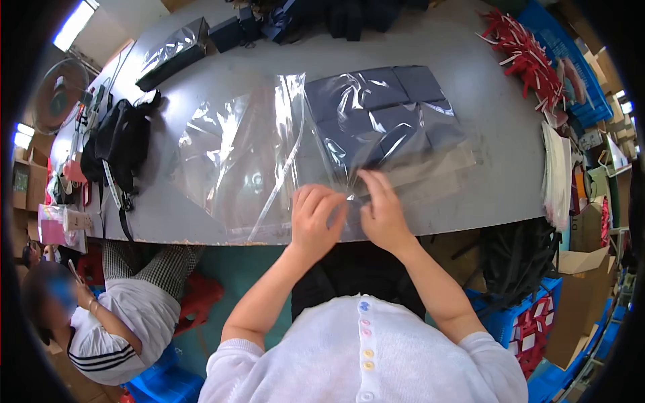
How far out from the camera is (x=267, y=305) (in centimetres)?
31.6

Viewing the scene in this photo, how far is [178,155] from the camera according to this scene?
0.405m

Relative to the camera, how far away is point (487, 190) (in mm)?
396

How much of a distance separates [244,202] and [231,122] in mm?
187

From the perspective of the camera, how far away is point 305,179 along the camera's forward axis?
39.7cm

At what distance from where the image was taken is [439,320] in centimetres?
31.4

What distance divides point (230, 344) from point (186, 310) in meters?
0.889

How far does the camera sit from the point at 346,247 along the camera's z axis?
1.362 feet

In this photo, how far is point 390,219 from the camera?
30.0 centimetres

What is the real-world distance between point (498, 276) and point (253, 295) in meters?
0.676

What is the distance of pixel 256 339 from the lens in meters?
0.313

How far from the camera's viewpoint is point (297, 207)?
0.977 feet

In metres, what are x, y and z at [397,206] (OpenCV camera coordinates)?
(0.102, 0.002, 0.315)

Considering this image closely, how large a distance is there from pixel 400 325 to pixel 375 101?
1.184 feet

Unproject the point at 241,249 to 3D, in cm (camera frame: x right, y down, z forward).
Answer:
(-49.5, 24.5, 106.2)

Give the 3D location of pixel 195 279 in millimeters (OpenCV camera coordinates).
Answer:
(-692, 378, 852)
